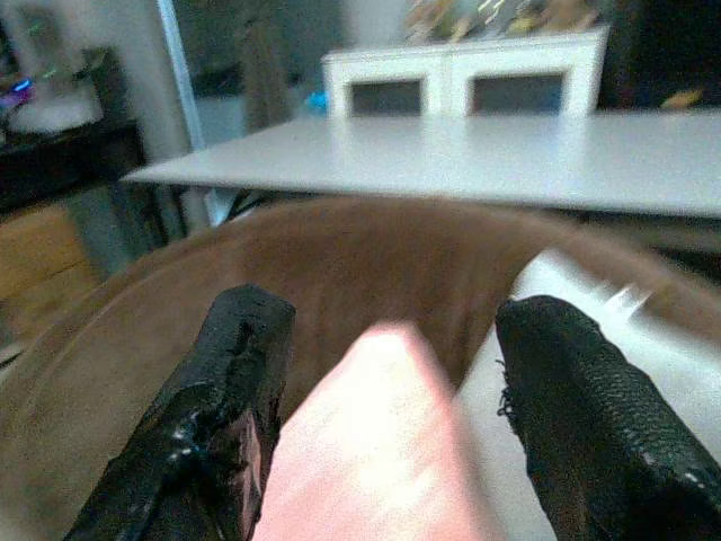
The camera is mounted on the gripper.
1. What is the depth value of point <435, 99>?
~123.1 cm.
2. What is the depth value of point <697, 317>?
~39.3 cm.
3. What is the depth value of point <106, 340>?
~54.3 cm.
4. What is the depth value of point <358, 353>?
~37.8 cm.
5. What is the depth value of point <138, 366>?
~55.1 cm.
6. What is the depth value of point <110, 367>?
~53.9 cm.
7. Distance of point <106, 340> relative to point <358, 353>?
~34.4 cm.
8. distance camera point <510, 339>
~9.7 cm.
